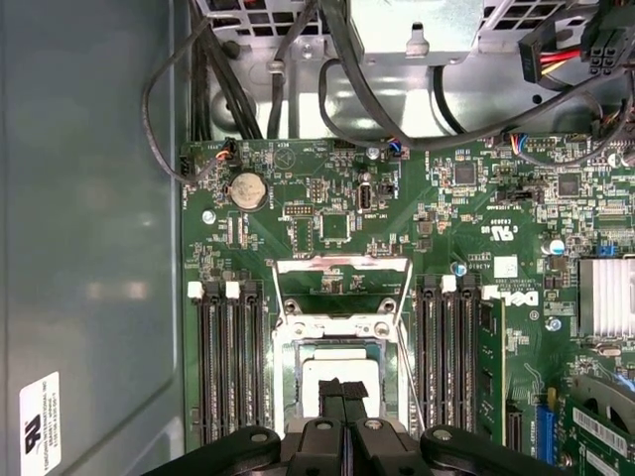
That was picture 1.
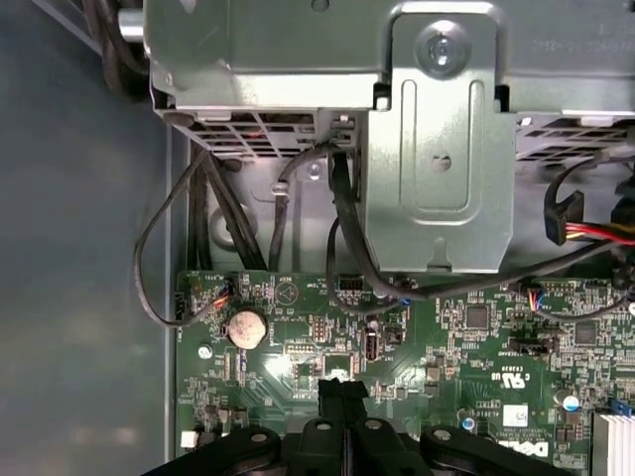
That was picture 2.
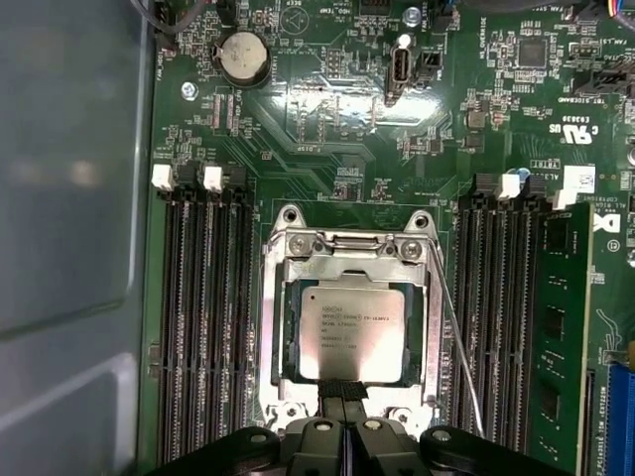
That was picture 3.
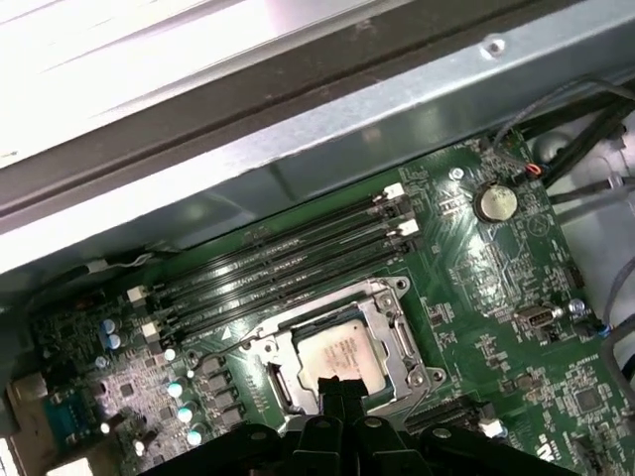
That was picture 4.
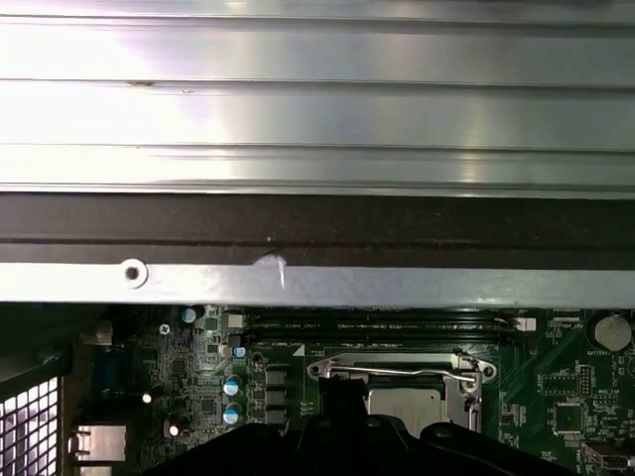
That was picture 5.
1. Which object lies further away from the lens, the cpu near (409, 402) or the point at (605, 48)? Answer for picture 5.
point at (605, 48)
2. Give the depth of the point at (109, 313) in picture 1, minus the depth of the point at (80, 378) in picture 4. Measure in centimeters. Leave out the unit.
-6.8
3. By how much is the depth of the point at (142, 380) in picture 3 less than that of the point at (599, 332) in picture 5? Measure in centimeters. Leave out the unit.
4.0
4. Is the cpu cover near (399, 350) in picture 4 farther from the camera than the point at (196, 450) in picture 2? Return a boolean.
True
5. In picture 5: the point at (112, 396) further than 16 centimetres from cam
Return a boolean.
True
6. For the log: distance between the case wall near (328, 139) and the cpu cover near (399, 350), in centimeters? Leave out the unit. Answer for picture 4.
16.6
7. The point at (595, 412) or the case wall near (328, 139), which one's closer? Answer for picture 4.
case wall near (328, 139)
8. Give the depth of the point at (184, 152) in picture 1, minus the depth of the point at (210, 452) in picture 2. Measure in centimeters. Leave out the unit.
13.1
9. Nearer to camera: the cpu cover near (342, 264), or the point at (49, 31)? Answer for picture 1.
point at (49, 31)
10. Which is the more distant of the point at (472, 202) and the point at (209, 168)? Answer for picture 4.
point at (472, 202)
